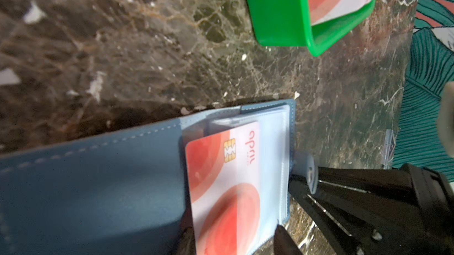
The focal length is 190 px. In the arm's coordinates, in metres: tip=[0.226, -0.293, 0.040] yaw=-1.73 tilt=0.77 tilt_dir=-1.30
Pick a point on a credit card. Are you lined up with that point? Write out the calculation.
Credit card: at (225, 193)
Going straight down, the gripper lands at: (227, 230)
Error right in the image ≈ -0.001 m
Error up in the image ≈ 0.020 m
Image right, in the arm's axes = (cos(yaw), sin(yaw)) = (cos(-1.73), sin(-1.73)) = (-0.159, -0.987)
Image up, in the arm's axes = (-sin(yaw), cos(yaw)) = (0.987, -0.159)
Move = error right × image right + error up × image up = -0.001 × (-0.159, -0.987) + 0.020 × (0.987, -0.159) = (0.020, -0.002) m
New position = tip + move = (0.226, -0.293) + (0.020, -0.002) = (0.246, -0.295) m
Length of the move = √(0.020² + (-0.002)²) = 0.02010 m
Lined up (within 0.02 m)? 0.02010 ≥ 0.02, so no
